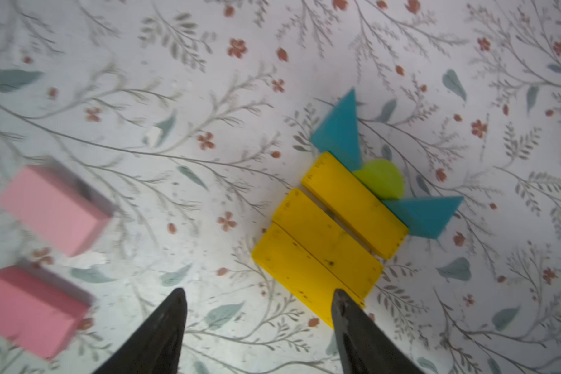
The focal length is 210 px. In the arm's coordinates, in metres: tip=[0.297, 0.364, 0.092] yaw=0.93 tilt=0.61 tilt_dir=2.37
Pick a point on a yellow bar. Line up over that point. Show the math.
Yellow bar: at (333, 184)
Going straight down, the gripper lands at: (252, 266)
Error right in the image: about 0.062 m
Error up in the image: about 0.060 m
Image right, in the arm's axes = (cos(yaw), sin(yaw)) = (cos(0.93), sin(0.93)) = (0.598, 0.802)
Image up, in the arm's axes = (-sin(yaw), cos(yaw)) = (-0.802, 0.598)
Move = error right * image right + error up * image up = 0.062 * (0.598, 0.802) + 0.060 * (-0.802, 0.598) = (-0.011, 0.086) m
Goal = tip + move = (0.297, 0.364) + (-0.011, 0.086) = (0.286, 0.450) m
Length of the move = sqrt((-0.011)^2 + 0.086^2) = 0.087 m
Already lined up (within 0.02 m)? 0.087 >= 0.02, so no
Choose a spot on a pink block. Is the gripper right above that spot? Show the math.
Pink block: at (57, 213)
Going straight down, the gripper lands at: (252, 266)
Error right in the image: about -0.133 m
Error up in the image: about 0.037 m
Image right, in the arm's axes = (cos(yaw), sin(yaw)) = (cos(0.93), sin(0.93)) = (0.598, 0.802)
Image up, in the arm's axes = (-sin(yaw), cos(yaw)) = (-0.802, 0.598)
Move = error right * image right + error up * image up = -0.133 * (0.598, 0.802) + 0.037 * (-0.802, 0.598) = (-0.109, -0.085) m
Goal = tip + move = (0.297, 0.364) + (-0.109, -0.085) = (0.188, 0.279) m
Length of the move = sqrt((-0.109)^2 + (-0.085)^2) = 0.138 m
Lined up (within 0.02 m)? 0.138 >= 0.02, so no
